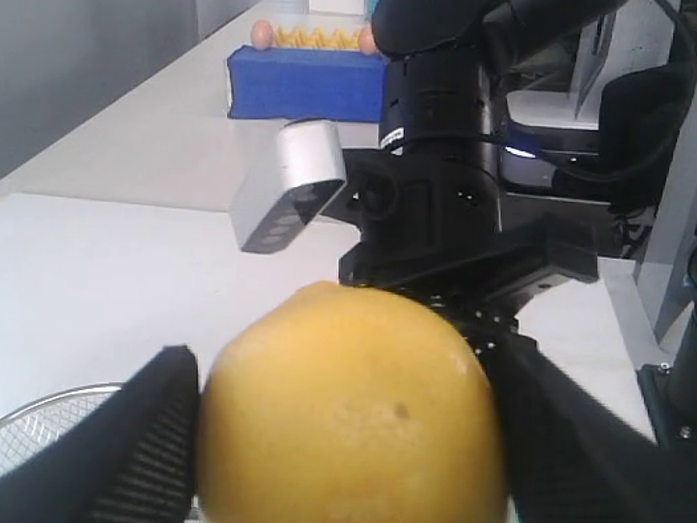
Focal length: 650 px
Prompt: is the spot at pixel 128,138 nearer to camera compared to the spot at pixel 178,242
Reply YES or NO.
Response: NO

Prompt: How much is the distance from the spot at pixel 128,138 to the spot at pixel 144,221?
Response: 26.7 cm

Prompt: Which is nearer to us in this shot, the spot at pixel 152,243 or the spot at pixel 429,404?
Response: the spot at pixel 429,404

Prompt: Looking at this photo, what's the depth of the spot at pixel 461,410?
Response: 10.3 cm

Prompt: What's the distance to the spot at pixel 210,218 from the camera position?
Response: 81.8 cm

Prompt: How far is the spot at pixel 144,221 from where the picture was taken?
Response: 80.3 cm

